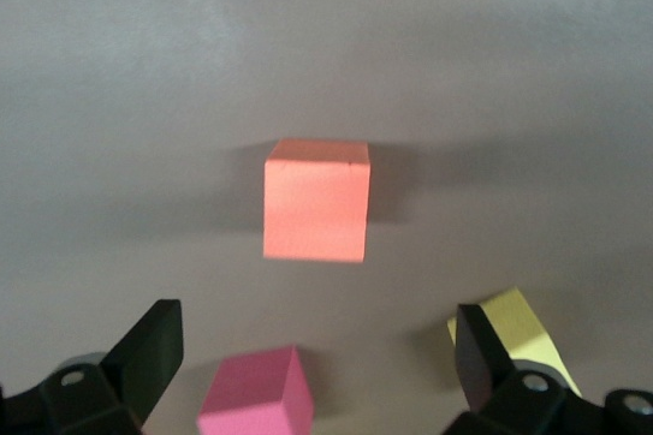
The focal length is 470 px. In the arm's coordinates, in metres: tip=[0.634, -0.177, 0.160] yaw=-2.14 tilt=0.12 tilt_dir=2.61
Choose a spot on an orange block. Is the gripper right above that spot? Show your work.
Orange block: at (316, 200)
Spot straight below the gripper: (330, 219)
Gap right in the image: about -0.008 m
Gap up in the image: about 0.012 m
Image right, in the arm's axes = (cos(yaw), sin(yaw)) = (cos(-2.14), sin(-2.14)) = (-0.539, -0.842)
Image up, in the arm's axes = (-sin(yaw), cos(yaw)) = (0.842, -0.539)
Move = gap right * image right + gap up * image up = -0.008 * (-0.539, -0.842) + 0.012 * (0.842, -0.539) = (0.014, 0.000) m
New position = tip + move = (0.634, -0.177) + (0.014, 0.000) = (0.648, -0.177) m
Length of the move = sqrt(0.014^2 + 0.000^2) = 0.014 m
Lined up (within 0.02 m)? 0.014 < 0.02, so yes
